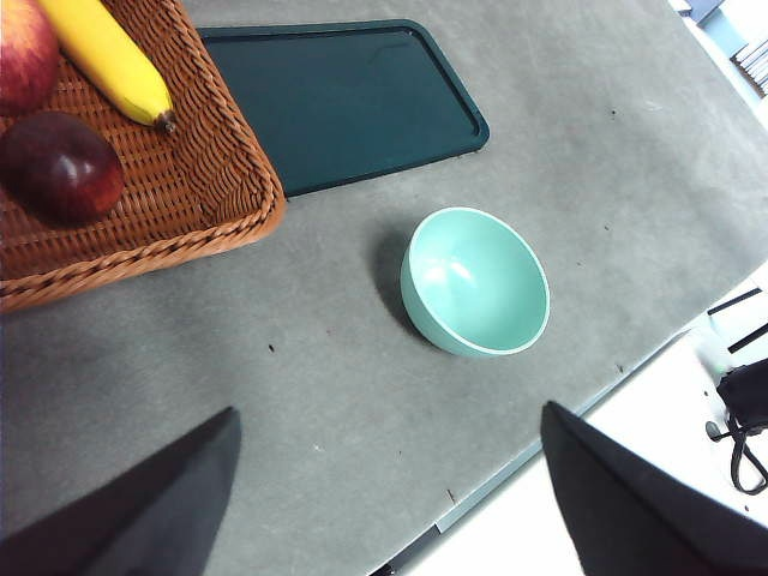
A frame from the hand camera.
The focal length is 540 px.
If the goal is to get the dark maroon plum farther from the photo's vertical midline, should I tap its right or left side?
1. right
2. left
1

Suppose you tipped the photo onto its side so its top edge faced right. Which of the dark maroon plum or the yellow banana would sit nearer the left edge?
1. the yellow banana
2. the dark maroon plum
2

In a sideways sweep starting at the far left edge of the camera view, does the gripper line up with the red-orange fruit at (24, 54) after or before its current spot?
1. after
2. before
2

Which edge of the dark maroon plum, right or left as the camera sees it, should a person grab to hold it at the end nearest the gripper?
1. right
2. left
1

